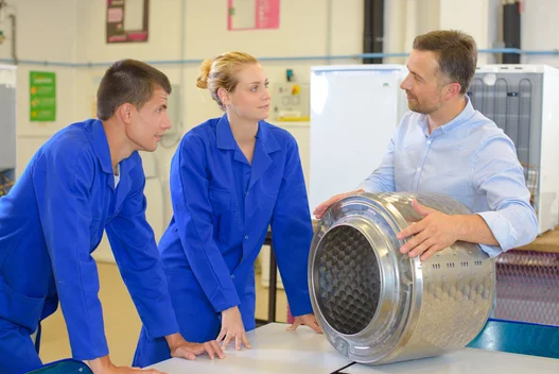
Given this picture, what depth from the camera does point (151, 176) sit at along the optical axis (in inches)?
288

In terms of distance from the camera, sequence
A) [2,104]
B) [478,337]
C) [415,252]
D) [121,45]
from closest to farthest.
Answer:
[415,252] < [478,337] < [2,104] < [121,45]

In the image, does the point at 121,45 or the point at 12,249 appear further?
the point at 121,45

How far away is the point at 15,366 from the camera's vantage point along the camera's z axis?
6.77 feet

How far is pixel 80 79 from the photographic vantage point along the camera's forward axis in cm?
784

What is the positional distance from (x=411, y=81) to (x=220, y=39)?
5.03 m

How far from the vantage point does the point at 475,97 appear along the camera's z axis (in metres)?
4.10

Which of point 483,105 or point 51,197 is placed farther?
point 483,105

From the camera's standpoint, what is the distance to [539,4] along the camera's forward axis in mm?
5511

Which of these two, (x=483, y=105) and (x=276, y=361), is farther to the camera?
(x=483, y=105)

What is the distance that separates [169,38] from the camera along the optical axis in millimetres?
7253

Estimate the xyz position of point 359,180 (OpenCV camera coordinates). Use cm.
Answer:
(46, -4, 463)

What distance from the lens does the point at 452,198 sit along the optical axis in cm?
204

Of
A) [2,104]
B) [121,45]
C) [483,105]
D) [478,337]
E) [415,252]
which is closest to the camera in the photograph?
[415,252]

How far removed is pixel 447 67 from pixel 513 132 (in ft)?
6.69

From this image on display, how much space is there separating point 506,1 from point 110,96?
398 centimetres

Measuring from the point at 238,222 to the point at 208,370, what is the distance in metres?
0.57

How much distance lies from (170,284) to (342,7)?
172 inches

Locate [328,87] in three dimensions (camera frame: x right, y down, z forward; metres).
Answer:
(0.28, -0.57, 4.69)

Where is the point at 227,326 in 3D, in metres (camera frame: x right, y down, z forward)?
(-0.14, 0.38, 2.21)

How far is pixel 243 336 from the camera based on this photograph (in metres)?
2.18

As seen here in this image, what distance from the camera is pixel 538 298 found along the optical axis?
148 inches

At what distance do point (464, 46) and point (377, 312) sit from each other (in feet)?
2.53
